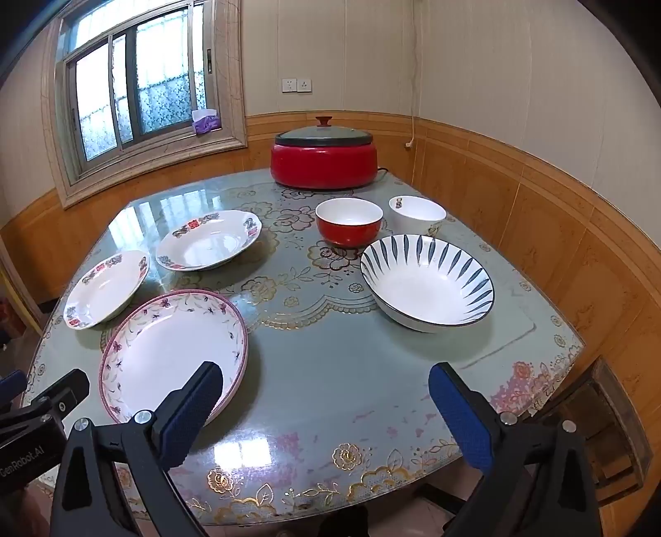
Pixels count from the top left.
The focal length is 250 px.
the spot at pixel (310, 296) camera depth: 13.8 in
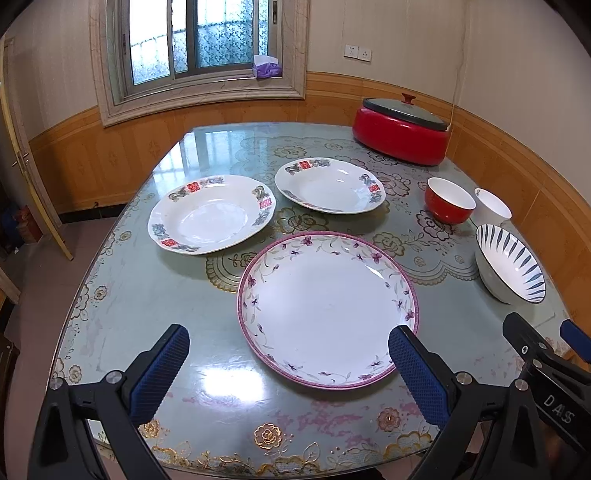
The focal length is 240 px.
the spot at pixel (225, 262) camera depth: 12.5 in
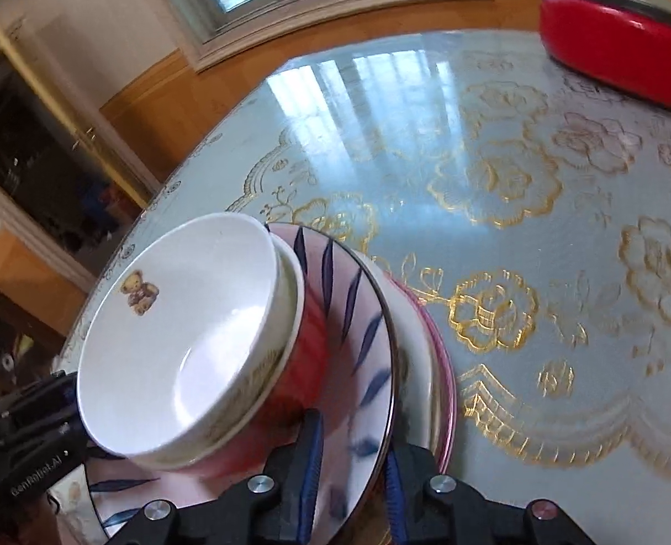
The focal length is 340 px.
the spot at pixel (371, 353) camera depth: 4.5 in
